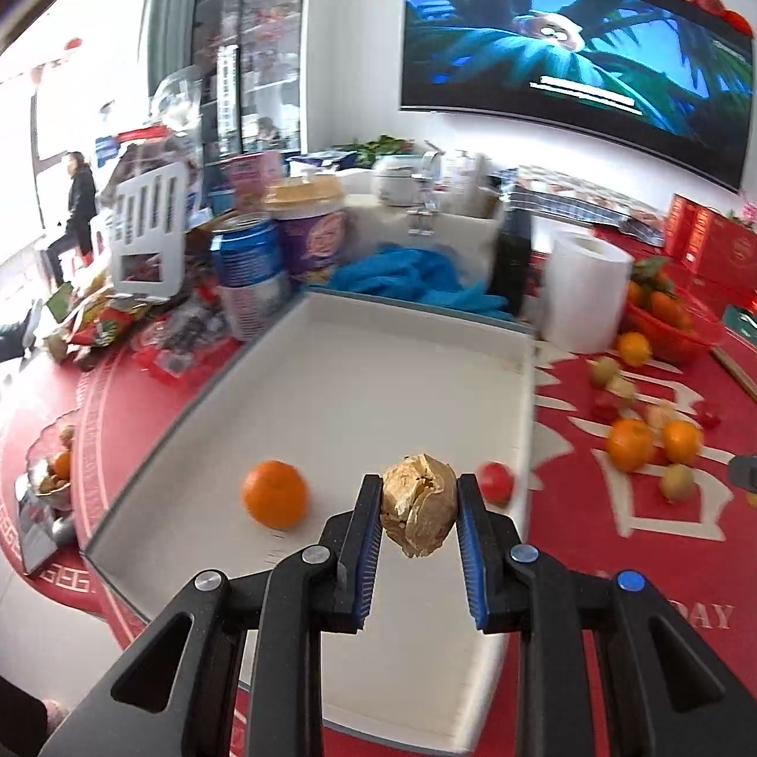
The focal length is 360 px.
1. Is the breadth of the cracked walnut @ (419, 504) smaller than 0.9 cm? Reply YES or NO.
NO.
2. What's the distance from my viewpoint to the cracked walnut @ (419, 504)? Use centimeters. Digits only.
9.9
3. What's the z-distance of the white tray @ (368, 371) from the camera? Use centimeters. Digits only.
27.9
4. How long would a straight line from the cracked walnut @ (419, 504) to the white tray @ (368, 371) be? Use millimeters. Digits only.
191
